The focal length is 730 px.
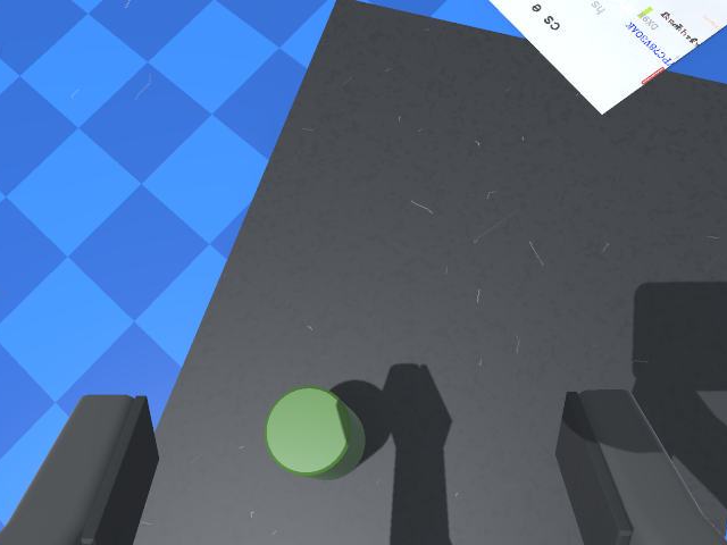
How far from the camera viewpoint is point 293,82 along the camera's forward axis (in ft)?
1.037

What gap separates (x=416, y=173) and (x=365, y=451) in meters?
0.111

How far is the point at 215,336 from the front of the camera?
283 millimetres

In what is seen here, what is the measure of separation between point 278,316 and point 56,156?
0.414 feet

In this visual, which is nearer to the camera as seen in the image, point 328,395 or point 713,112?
point 328,395

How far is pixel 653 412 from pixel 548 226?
0.078 meters

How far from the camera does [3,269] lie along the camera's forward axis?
0.304m

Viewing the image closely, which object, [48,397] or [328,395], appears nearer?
[328,395]

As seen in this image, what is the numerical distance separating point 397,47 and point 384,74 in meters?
0.014

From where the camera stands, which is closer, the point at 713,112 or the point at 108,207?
the point at 713,112

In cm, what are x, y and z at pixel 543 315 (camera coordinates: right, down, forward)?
(6.7, 1.6, 27.0)

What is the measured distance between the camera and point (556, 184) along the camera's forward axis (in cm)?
28.6

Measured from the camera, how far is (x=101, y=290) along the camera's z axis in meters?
0.296

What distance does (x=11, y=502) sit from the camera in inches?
10.78

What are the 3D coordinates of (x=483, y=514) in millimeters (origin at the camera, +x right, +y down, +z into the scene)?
(41, 84, 251)

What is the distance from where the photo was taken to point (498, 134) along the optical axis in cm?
29.5

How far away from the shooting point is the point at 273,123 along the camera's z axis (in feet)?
1.021
